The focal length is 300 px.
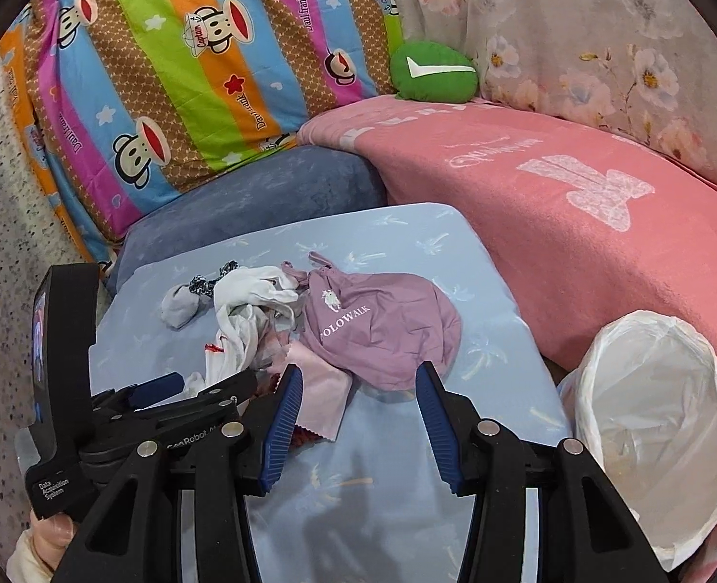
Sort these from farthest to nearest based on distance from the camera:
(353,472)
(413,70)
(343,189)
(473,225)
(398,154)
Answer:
(413,70) → (343,189) → (398,154) → (473,225) → (353,472)

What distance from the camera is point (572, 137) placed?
529 millimetres

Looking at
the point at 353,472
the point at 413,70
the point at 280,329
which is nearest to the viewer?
the point at 353,472

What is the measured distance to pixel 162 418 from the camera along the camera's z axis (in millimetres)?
107

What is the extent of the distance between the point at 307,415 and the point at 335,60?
3.614 ft

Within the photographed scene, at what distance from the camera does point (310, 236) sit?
0.438 meters

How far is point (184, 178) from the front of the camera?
31.55 inches

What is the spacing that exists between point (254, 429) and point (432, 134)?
68.7 centimetres

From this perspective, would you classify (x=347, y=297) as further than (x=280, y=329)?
No

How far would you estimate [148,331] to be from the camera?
355 millimetres

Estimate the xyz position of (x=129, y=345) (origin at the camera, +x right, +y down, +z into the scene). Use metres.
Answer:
(-0.340, 0.077, 0.340)

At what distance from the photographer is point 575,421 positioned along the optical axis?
169mm

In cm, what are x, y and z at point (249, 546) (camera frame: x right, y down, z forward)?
(-2.3, 5.4, 4.3)

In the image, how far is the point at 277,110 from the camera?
0.851 metres

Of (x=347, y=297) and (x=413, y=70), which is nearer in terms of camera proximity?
(x=347, y=297)

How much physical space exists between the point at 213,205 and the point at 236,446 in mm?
762

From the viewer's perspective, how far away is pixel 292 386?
10.7 centimetres

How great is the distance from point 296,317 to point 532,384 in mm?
231

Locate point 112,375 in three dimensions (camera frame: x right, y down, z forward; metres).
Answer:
(-0.347, 0.115, 0.302)

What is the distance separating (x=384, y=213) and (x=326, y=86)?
0.763m

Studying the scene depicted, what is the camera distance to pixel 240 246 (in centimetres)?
46.5

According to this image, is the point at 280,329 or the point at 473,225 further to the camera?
the point at 473,225

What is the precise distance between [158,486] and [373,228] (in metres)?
0.404
